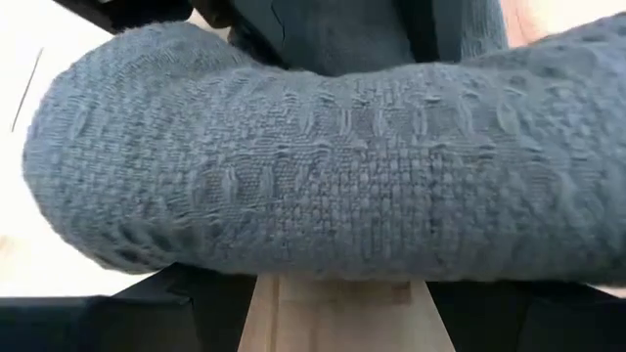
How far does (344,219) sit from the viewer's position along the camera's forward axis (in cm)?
6.0

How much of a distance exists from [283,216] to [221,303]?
26 millimetres

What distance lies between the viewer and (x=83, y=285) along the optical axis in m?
0.11

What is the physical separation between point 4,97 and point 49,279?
8.6 cm

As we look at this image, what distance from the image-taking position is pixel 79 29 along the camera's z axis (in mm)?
147

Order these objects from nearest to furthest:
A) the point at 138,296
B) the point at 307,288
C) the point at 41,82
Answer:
the point at 138,296
the point at 307,288
the point at 41,82

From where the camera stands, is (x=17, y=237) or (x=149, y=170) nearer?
(x=149, y=170)

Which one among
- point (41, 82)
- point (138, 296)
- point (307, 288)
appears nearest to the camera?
point (138, 296)

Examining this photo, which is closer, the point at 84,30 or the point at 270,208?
the point at 270,208

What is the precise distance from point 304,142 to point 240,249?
0.03m

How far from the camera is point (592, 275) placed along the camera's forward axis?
0.195 feet

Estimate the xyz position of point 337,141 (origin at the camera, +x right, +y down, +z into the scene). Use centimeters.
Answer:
(0.5, -0.7, 6.1)

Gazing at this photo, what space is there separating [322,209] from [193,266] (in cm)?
3.1

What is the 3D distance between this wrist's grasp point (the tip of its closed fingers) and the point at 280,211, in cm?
5.2

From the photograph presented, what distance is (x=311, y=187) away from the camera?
0.198 ft

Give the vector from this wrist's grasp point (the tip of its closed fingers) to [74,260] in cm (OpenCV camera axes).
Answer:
(-9.6, 1.1, 0.3)

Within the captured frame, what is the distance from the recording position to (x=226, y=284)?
0.235ft

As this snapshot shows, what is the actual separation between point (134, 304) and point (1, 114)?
0.15m

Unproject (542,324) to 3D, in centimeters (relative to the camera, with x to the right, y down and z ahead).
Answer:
(4.0, 2.6, 5.5)

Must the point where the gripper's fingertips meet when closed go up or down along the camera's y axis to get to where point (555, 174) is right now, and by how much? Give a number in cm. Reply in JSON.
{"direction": "up", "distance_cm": 1.9}

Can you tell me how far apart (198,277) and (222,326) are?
0.01 meters

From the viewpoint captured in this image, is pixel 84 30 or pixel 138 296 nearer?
pixel 138 296

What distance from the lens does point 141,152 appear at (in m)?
0.07

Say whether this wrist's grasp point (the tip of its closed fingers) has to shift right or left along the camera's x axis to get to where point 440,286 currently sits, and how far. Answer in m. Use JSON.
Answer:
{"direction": "right", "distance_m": 0.025}

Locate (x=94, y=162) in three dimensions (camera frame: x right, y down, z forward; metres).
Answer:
(-0.045, -0.003, 0.065)

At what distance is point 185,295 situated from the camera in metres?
0.06

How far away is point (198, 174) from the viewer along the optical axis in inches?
2.44
